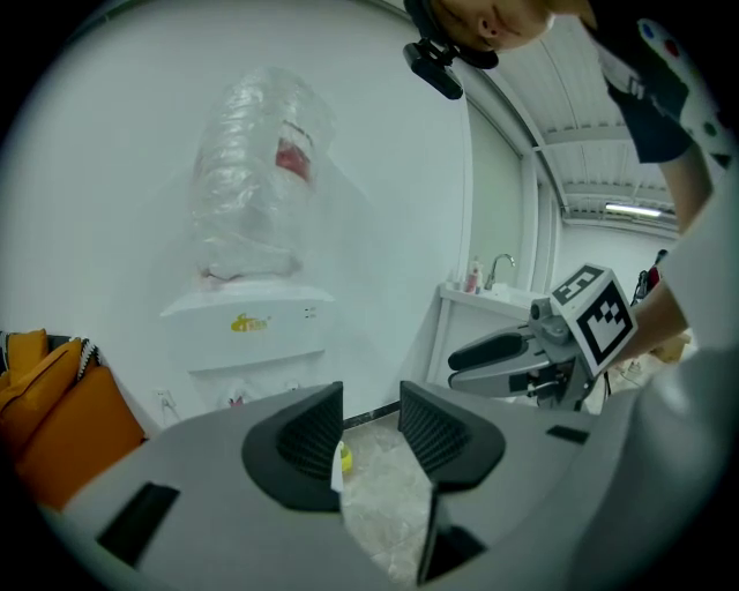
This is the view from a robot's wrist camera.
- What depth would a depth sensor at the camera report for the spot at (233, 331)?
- ~22.3 cm
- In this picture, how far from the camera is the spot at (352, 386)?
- ~76.5 cm
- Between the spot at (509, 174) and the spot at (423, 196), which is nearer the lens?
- the spot at (423, 196)
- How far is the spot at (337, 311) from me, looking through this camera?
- ~65.5 cm
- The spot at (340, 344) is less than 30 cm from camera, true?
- no
